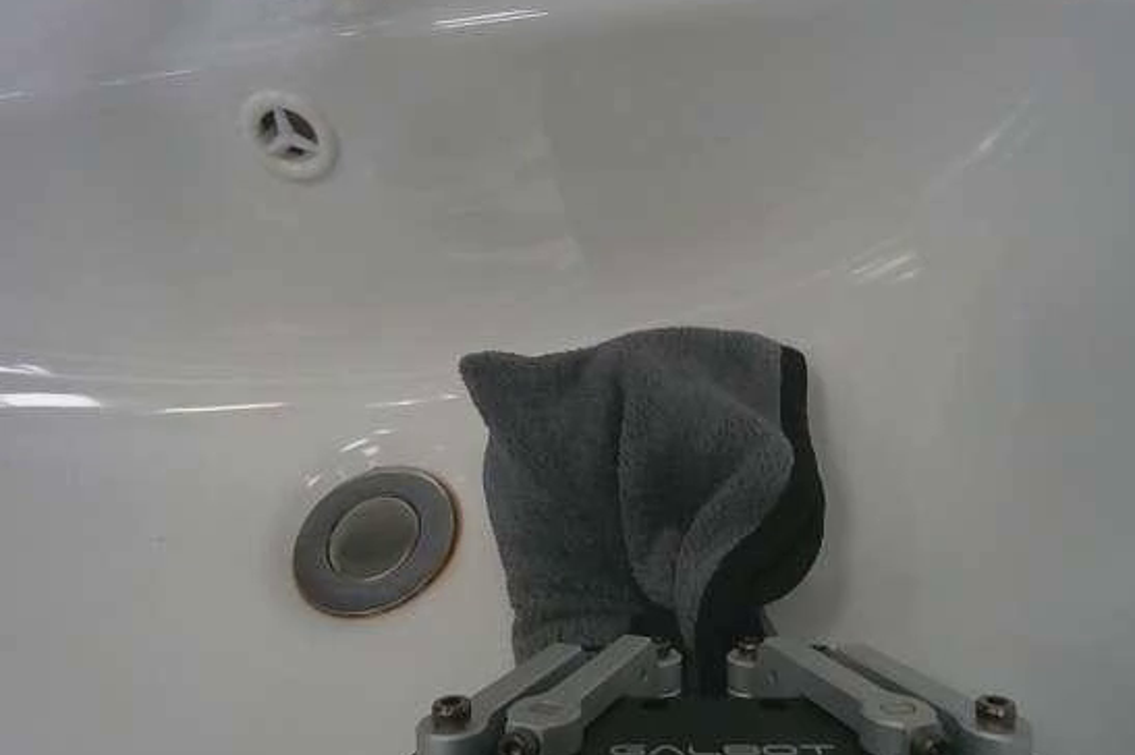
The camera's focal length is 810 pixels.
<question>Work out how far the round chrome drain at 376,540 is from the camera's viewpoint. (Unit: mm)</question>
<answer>275 millimeters</answer>
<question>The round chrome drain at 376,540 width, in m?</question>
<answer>0.059 meters</answer>
